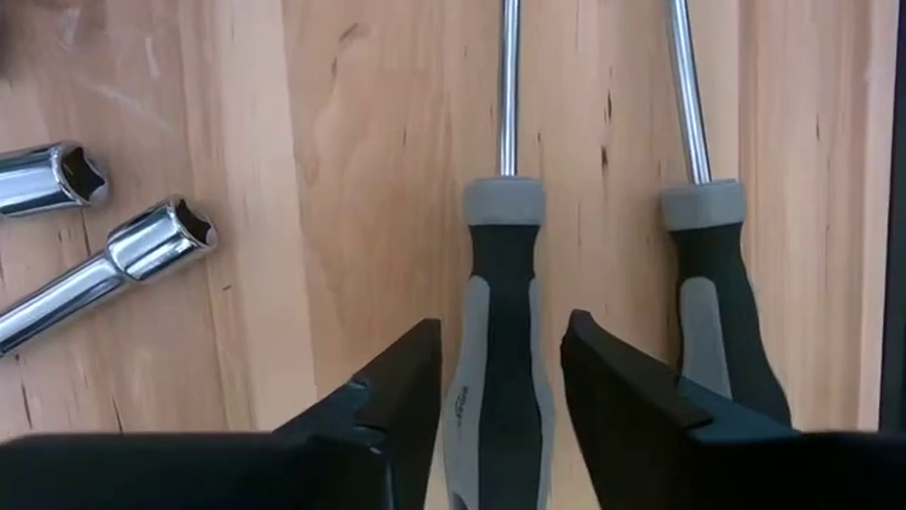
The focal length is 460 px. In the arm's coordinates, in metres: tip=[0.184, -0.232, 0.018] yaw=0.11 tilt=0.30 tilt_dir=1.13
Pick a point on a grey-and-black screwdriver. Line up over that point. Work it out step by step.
Grey-and-black screwdriver: pixel (499, 326)
Going straight down, the gripper lands at: (491, 331)
Offset right in the picture ≈ 0.002 m
Offset up in the picture ≈ 0.001 m
Picture right, in the arm's axes = (cos(yaw), sin(yaw)) = (cos(0.11), sin(0.11)) = (0.994, 0.110)
Picture up, in the arm's axes = (-sin(yaw), cos(yaw)) = (-0.110, 0.994)
Move = offset right · picture right + offset up · picture up = 0.002 · (0.994, 0.110) + 0.001 · (-0.110, 0.994) = (0.002, 0.001) m
Target = tip + move = (0.184, -0.232) + (0.002, 0.001) = (0.186, -0.231) m
Length of the move = √(0.002² + 0.001²) = 0.002 m
Already lined up (within 0.02 m)? 0.002 < 0.02, so yes
